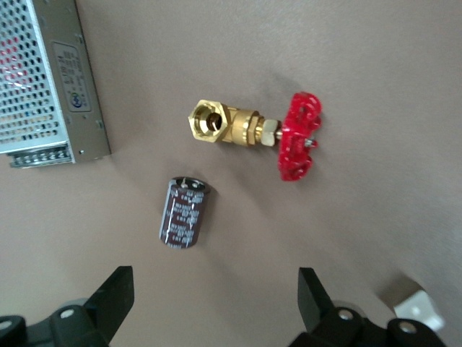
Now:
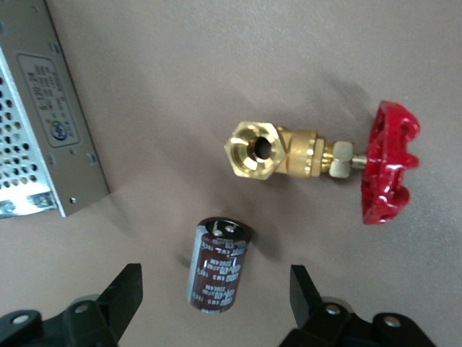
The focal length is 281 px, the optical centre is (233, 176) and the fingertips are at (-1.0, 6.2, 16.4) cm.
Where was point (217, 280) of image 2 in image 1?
[180, 221]
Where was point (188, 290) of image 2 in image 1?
[160, 230]
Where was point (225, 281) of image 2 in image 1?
[186, 222]
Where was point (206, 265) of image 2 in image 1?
[173, 208]
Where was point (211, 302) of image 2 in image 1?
[175, 238]
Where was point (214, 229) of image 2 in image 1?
[182, 183]
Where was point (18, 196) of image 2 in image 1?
[43, 145]
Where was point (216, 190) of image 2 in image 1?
[189, 155]
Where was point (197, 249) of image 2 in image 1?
[168, 196]
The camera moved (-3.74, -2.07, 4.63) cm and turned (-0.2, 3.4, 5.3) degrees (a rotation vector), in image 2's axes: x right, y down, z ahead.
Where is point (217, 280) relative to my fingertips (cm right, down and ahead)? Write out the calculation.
Same point in image 1: (180, 221)
Lens distortion: small
With the camera's turn undone = (180, 221) rotated by (0.2, -3.4, -5.3) degrees = (167, 226)
Parallax in y = 226 - 280 = -54 px
Pixels from centre = 226 - 176 = 50 px
Depth = (focal length × move down - pixels from centre × move ahead) / parallax = (281 × (-2.07) - 50 × 4.63) / (-54) = (-581.67 - 231.5) / (-54) = -813.17 / (-54) = 15.1 cm
Right of the camera = (x - centre x) × depth / focal length = (217 - 233) × 15.1 / 281 = -0.9 cm
Down from the camera = (y - centre y) × depth / focal length = (280 - 176) × 15.1 / 281 = 5.6 cm
Offset = (right, down, depth) - fingertips = (-0.9, 5.6, 15.1) - (-1.0, 6.2, 16.4) = (0.1, -0.6, -1.3) cm
Between the fingers? yes
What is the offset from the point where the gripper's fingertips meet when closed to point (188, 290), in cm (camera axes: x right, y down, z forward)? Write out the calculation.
Same point in image 1: (160, 230)
Lens distortion: small
With the camera's turn undone = (160, 230) rotated by (0.2, -3.4, -5.3) degrees = (147, 237)
Parallax in y = 237 - 290 = -53 px
Pixels from centre = 237 - 176 = 61 px
Depth = (focal length × move down - pixels from centre × move ahead) / parallax = (281 × (-2.07) - 61 × 4.63) / (-53) = (-581.67 - 282.43) / (-53) = -864.1 / (-53) = 16.3 cm
Right of the camera = (x - centre x) × depth / focal length = (188 - 233) × 16.3 / 281 = -2.6 cm
Down from the camera = (y - centre y) × depth / focal length = (290 - 176) × 16.3 / 281 = 6.6 cm
Offset = (right, down, depth) - fingertips = (-2.6, 6.6, 16.3) - (-1.0, 6.2, 16.4) = (-1.6, 0.4, -0.1) cm
Between the fingers? yes
